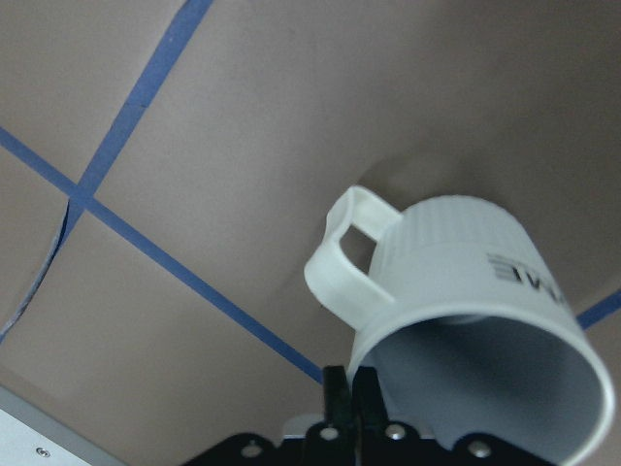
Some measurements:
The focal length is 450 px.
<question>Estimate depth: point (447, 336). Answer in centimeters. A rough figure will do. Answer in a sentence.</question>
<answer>The camera is separated from point (447, 336) by 22 centimeters.</answer>
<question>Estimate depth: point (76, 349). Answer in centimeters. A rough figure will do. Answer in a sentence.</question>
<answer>The camera is separated from point (76, 349) by 30 centimeters.</answer>
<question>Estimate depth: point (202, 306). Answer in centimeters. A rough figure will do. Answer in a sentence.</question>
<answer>The camera is separated from point (202, 306) by 27 centimeters.</answer>
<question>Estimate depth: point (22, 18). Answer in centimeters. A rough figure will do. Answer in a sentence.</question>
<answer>The camera is separated from point (22, 18) by 21 centimeters.</answer>
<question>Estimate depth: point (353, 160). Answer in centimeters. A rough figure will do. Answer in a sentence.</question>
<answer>The camera is separated from point (353, 160) by 21 centimeters.</answer>
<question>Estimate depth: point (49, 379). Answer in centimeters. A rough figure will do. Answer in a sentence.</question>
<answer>The camera is separated from point (49, 379) by 32 centimeters.</answer>
